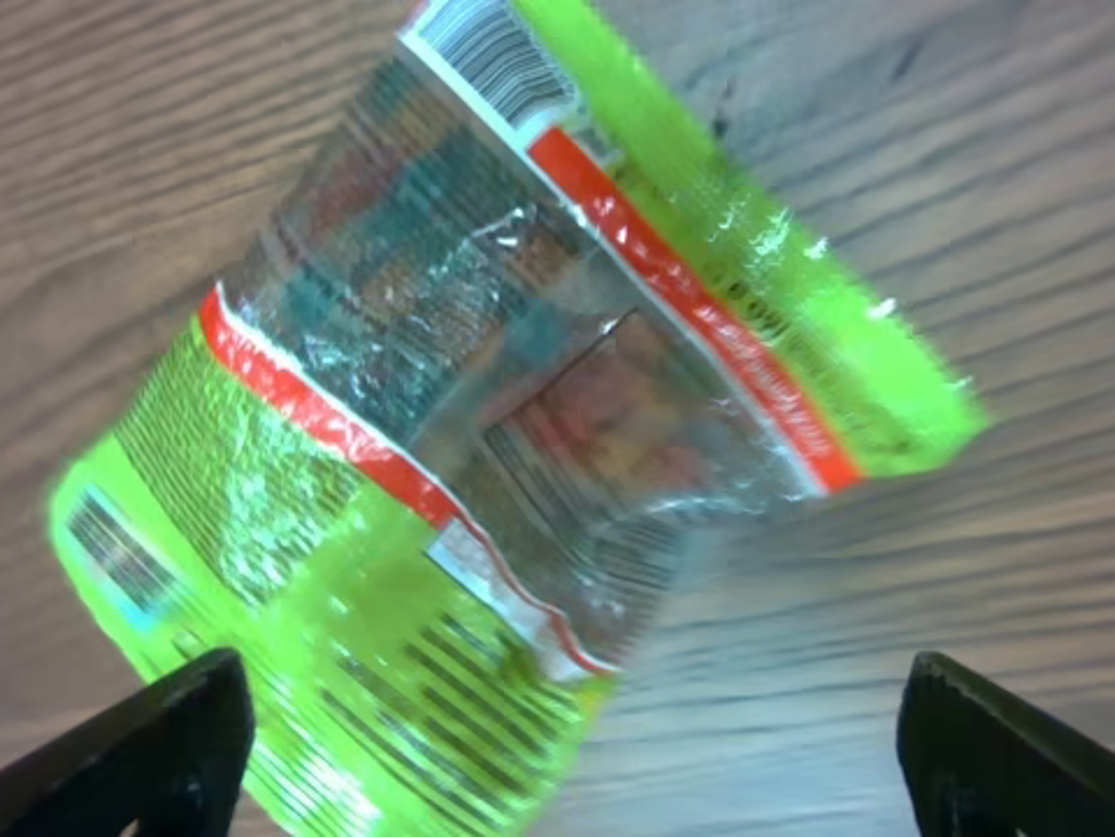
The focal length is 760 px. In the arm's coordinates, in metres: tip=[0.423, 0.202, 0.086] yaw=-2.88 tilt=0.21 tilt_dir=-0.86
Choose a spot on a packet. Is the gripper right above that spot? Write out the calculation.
Packet: at (426, 510)
Where the gripper would land: (607, 473)
Gap right in the picture ≈ -0.041 m
Gap up in the picture ≈ -0.006 m
Picture right, in the arm's axes = (cos(yaw), sin(yaw)) = (cos(-2.88), sin(-2.88)) = (-0.966, -0.259)
Picture up, in the arm's axes = (-sin(yaw), cos(yaw)) = (0.259, -0.966)
Move = gap right × picture right + gap up × picture up = -0.041 × (-0.966, -0.259) + (-0.006) × (0.259, -0.966) = (0.038, 0.016) m
New position = tip + move = (0.423, 0.202) + (0.038, 0.016) = (0.461, 0.218) m
Distance to move = √(0.038² + 0.016²) = 0.041 m
Lined up (within 0.02 m)? 0.041 ≥ 0.02, so no
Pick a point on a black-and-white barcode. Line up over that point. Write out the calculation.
Black-and-white barcode: at (117, 549)
Where the gripper would land: (607, 473)
Gap right in the picture ≈ -0.114 m
Gap up in the picture ≈ -0.017 m
Picture right, in the arm's axes = (cos(yaw), sin(yaw)) = (cos(-2.88), sin(-2.88)) = (-0.966, -0.259)
Picture up, in the arm's axes = (-sin(yaw), cos(yaw)) = (0.259, -0.966)
Move = gap right × picture right + gap up × picture up = -0.114 × (-0.966, -0.259) + (-0.017) × (0.259, -0.966) = (0.106, 0.046) m
New position = tip + move = (0.423, 0.202) + (0.106, 0.046) = (0.529, 0.248) m
Distance to move = √(0.106² + 0.046²) = 0.116 m
Lined up before moving (within 0.02 m)? 0.116 ≥ 0.02, so no
